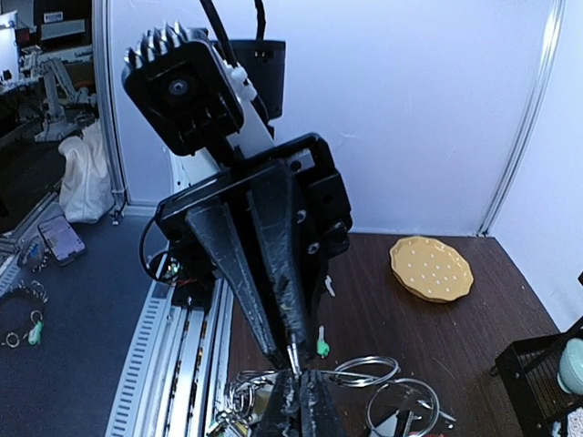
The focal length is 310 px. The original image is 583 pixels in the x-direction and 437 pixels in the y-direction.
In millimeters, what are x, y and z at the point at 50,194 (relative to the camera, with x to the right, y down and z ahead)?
(-718, -62, 708)

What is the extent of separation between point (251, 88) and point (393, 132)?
0.587 meters

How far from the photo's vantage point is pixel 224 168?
0.522 feet

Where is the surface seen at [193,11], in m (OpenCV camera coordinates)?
(-0.197, -0.395, 0.486)

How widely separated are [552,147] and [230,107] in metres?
0.800

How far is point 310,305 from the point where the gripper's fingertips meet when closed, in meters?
0.037

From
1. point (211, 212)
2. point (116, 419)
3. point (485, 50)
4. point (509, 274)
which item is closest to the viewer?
point (211, 212)

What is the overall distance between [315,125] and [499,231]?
0.607 meters

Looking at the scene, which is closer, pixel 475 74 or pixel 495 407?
pixel 495 407

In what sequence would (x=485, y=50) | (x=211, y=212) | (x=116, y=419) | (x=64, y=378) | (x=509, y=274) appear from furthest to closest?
(x=509, y=274) → (x=485, y=50) → (x=64, y=378) → (x=116, y=419) → (x=211, y=212)

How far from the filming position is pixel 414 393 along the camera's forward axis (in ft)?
1.293

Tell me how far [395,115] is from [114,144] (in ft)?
2.105

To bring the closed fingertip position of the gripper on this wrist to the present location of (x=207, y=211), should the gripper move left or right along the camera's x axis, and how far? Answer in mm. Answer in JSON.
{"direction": "left", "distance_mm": 41}

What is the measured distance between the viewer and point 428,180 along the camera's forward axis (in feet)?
2.402

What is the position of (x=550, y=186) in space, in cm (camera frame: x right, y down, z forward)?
(61.9, -7.1, 57.2)

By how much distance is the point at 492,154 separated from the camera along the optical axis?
0.696 meters

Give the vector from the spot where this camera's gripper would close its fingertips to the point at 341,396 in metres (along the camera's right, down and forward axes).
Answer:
(0.064, 0.205, 0.298)

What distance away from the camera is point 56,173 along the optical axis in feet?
3.375

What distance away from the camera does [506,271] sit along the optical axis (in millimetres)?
642

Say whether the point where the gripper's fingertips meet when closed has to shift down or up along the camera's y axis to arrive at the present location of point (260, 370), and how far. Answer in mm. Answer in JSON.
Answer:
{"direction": "down", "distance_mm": 174}

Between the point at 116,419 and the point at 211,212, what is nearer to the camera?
the point at 211,212

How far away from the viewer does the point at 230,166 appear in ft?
0.521

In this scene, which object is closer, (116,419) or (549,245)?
(116,419)

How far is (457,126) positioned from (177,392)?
2.551 ft

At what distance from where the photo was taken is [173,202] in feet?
0.505

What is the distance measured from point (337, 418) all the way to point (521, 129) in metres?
0.871

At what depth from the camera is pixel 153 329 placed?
0.441 m
